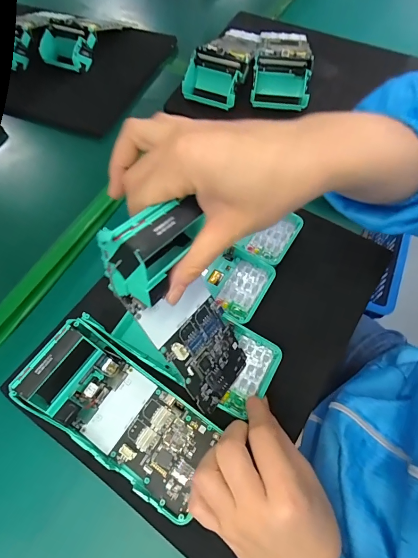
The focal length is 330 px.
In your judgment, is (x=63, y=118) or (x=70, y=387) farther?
(x=63, y=118)

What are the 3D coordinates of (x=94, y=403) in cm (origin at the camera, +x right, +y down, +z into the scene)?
(-10.1, 11.0, 29.1)

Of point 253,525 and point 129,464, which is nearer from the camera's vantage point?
point 253,525

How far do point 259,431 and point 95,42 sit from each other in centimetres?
56.7

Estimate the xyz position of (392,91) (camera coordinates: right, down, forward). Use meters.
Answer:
(0.128, -0.131, 0.230)

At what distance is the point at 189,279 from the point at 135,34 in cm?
53.4

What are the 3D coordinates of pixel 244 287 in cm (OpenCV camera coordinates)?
(3.7, 0.9, 34.4)

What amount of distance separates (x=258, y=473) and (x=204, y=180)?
0.636 feet

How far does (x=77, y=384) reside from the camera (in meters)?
0.266

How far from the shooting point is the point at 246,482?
0.220 m

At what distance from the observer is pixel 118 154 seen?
0.746 feet

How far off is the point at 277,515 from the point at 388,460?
14.9cm

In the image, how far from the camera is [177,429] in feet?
0.919

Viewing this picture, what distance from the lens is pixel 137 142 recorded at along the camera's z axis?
22.2cm

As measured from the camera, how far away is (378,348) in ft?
1.561

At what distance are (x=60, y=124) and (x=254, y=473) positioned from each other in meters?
0.487

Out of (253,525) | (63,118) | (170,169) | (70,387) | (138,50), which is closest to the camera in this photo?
(170,169)

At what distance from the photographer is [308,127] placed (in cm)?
20.4

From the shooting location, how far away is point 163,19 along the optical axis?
102.6 centimetres

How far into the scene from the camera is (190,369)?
26.2cm

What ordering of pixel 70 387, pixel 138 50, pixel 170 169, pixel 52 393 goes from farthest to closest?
pixel 138 50
pixel 52 393
pixel 70 387
pixel 170 169

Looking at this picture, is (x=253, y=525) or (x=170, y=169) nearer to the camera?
(x=170, y=169)
